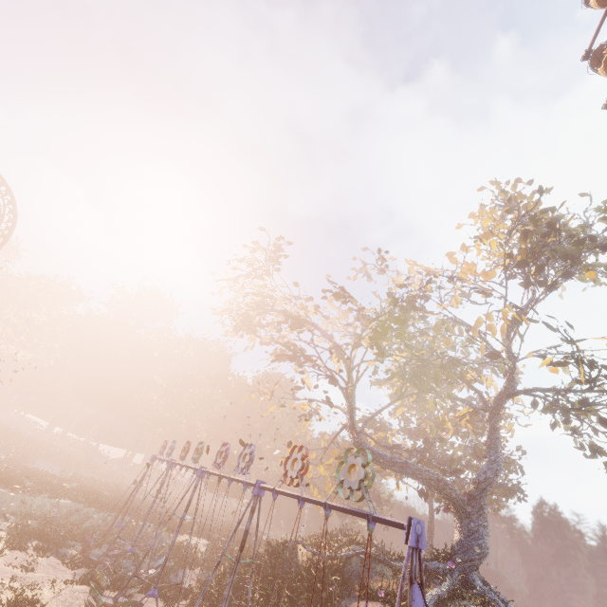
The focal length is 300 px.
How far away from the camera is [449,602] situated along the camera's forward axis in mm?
14078

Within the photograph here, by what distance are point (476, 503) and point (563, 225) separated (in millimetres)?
22299

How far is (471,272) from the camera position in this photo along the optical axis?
25672 millimetres

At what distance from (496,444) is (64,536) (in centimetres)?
2972

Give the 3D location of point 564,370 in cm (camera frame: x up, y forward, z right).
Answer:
(-550, 2495, 2148)

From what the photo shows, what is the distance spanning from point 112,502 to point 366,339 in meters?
30.3

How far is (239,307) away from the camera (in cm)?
3422

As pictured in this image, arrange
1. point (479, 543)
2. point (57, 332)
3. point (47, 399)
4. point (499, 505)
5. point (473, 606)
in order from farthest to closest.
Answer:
point (47, 399)
point (57, 332)
point (499, 505)
point (479, 543)
point (473, 606)

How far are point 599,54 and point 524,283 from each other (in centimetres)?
1454

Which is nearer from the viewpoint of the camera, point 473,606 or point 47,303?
point 473,606

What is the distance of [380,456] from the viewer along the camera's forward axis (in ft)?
68.1

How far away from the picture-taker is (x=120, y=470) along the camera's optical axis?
6700 centimetres

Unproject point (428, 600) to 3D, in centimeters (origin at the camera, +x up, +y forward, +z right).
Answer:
(-1376, 1405, 577)

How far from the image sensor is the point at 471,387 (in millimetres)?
21922

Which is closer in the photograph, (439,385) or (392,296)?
(439,385)

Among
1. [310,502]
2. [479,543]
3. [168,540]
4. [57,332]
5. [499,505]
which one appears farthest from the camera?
[57,332]

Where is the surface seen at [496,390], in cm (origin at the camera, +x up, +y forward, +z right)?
(-831, 2905, 1847)

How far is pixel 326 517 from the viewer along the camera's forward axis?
23.2 feet

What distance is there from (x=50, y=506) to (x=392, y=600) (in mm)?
27239

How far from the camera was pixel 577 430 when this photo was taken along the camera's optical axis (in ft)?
79.2

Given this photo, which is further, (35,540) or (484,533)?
(35,540)

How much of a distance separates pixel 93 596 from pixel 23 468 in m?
33.9

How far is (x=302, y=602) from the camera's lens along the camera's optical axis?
14672 mm
